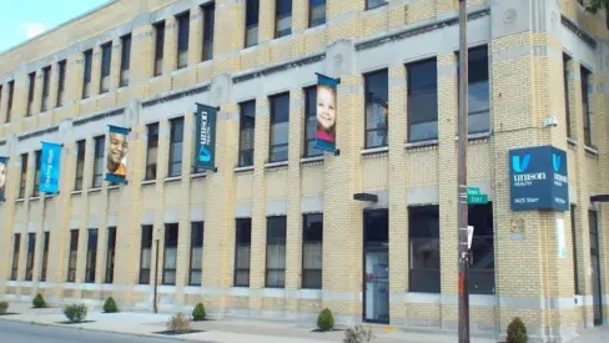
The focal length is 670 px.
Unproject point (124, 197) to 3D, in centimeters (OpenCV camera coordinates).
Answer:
(-777, 112, 2935)

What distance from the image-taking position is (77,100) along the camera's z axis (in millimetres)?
33794

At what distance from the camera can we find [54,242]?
33022 mm

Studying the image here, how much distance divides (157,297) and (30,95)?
683 inches

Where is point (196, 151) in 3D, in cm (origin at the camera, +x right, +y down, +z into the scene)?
(-393, -73, 2465)

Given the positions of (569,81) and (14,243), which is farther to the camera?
(14,243)

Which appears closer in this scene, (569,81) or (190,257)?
(569,81)

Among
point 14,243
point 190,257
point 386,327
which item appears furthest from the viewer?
point 14,243

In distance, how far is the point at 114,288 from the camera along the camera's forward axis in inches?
1151

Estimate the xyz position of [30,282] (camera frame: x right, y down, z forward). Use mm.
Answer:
(-13651, 5539, 34324)

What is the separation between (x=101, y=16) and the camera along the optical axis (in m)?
33.5

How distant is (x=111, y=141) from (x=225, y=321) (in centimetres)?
991

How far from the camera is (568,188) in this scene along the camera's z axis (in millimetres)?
17663

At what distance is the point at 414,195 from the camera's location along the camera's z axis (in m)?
19.5

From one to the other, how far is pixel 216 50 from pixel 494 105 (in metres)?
12.9

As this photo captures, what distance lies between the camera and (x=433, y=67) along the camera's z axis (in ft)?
65.8

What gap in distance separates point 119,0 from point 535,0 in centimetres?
2165

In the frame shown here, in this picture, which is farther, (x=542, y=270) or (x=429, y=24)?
(x=429, y=24)

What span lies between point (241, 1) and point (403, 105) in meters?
9.45

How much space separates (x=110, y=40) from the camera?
3241 centimetres

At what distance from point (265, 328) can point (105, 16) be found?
63.9ft

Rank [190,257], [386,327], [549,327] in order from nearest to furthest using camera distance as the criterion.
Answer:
1. [549,327]
2. [386,327]
3. [190,257]

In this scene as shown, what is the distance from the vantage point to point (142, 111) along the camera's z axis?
29569 millimetres
